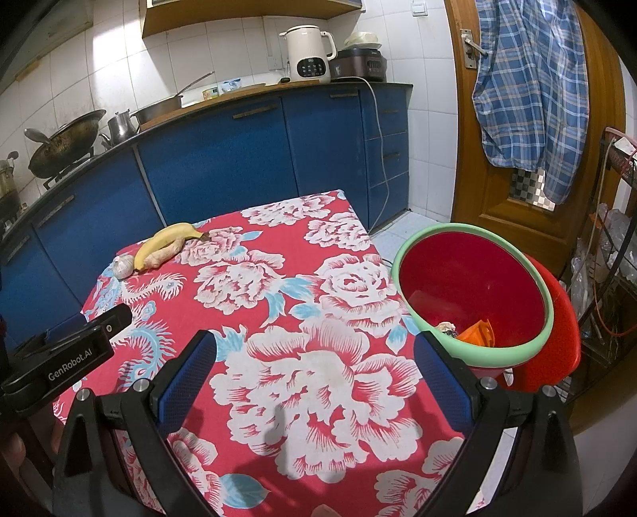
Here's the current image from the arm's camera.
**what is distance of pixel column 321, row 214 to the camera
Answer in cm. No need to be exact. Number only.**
42

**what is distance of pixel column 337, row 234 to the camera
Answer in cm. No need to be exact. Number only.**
36

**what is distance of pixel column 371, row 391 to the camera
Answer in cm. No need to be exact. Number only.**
17

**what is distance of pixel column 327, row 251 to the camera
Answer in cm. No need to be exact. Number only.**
33

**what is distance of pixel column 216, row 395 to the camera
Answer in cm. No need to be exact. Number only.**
19

